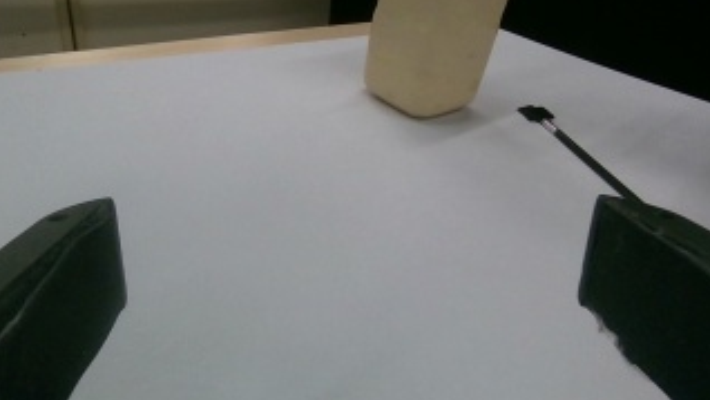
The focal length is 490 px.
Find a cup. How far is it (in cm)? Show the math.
Location: (434, 39)
Opposite edges: (372, 25), (489, 54)
Size in the image = sqrt((489 - 372)^2 + (54 - 25)^2) = 121 px
Actual size ≈ 9.8 cm
Distance = focal length * actual size / size in the image = 490 * 9.8 / 121 = 39.7 cm
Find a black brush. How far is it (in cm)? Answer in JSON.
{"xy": [586, 155], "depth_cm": 38.4}
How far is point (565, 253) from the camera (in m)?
0.28
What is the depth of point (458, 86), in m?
0.40
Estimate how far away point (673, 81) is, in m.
0.84
